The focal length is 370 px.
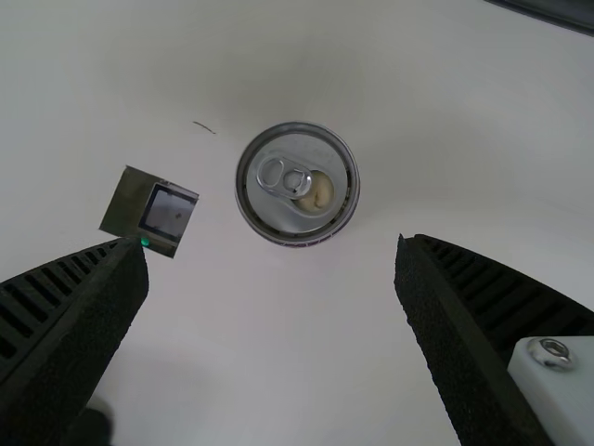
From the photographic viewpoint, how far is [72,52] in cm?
32.9

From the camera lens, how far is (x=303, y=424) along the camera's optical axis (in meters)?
0.298

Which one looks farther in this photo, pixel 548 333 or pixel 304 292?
pixel 304 292

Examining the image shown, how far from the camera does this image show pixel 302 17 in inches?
12.80

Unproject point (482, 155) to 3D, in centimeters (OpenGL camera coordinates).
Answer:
(15.9, 5.8, -31.1)

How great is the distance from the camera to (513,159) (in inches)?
12.23

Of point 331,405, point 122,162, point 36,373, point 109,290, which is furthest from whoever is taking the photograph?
point 122,162

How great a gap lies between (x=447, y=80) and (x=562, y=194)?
0.138 metres

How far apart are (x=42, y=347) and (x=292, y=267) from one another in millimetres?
245

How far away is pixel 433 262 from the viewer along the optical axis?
3.83 inches

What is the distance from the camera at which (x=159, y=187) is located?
317 mm

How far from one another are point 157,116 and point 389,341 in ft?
0.914

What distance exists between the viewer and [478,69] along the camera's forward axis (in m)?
0.317

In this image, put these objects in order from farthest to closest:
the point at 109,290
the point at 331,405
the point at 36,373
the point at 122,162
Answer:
the point at 122,162
the point at 331,405
the point at 109,290
the point at 36,373

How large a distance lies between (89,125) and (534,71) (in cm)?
39.6

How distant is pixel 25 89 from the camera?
0.327m

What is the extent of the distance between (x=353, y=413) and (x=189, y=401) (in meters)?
0.136

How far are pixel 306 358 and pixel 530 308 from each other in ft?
0.812

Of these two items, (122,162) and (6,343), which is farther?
(122,162)

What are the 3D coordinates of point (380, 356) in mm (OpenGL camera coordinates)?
(68, -111, -301)

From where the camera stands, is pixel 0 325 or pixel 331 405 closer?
pixel 0 325

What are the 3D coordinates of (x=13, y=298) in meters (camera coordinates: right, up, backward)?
(-0.062, -0.017, -0.079)

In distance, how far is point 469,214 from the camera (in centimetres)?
30.8
